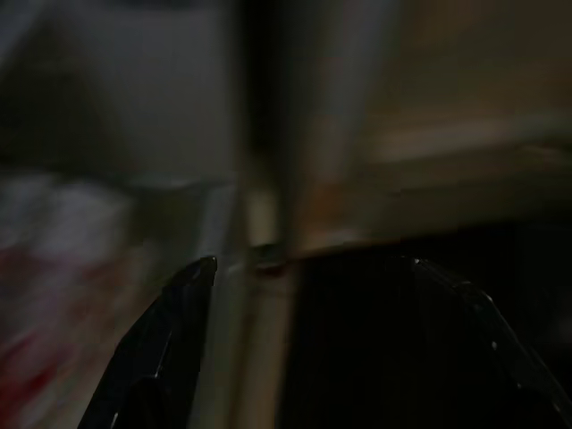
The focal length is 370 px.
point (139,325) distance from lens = 3.0 in
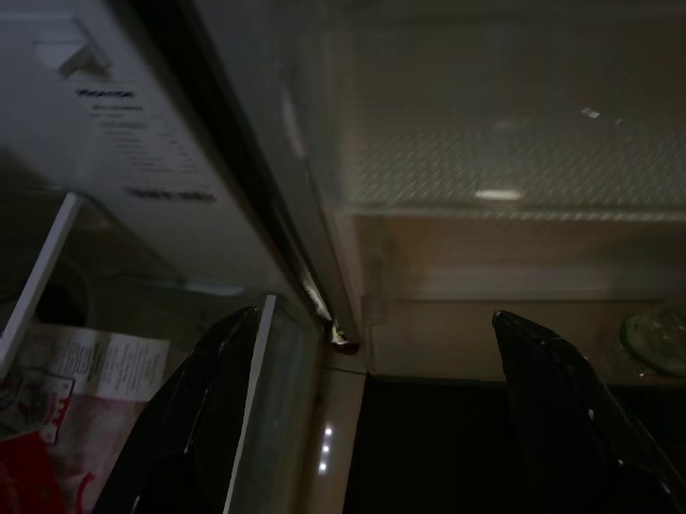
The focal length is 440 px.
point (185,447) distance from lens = 2.6 in
